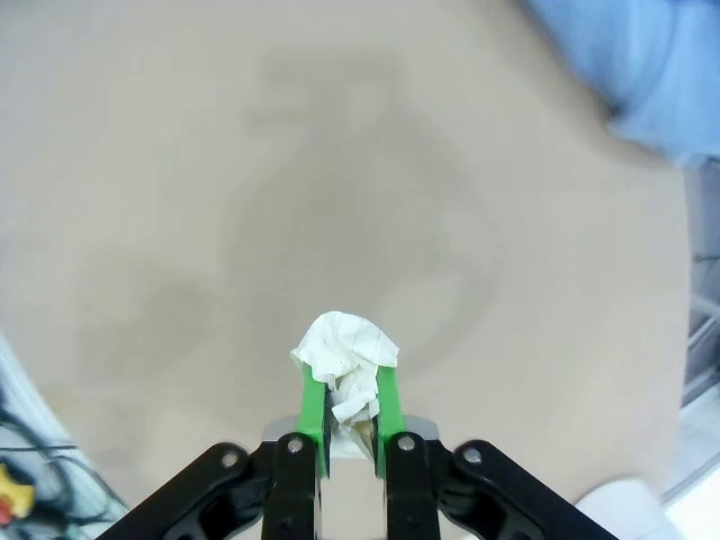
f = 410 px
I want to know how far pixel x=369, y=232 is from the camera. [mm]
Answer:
252 millimeters
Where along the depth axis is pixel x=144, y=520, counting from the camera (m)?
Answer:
0.071 meters
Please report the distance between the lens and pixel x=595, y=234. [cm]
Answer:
26.9 centimeters
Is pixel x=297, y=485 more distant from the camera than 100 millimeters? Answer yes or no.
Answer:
no
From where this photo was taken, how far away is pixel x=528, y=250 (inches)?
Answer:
10.5 inches
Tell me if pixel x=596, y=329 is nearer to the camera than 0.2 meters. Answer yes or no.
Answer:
no
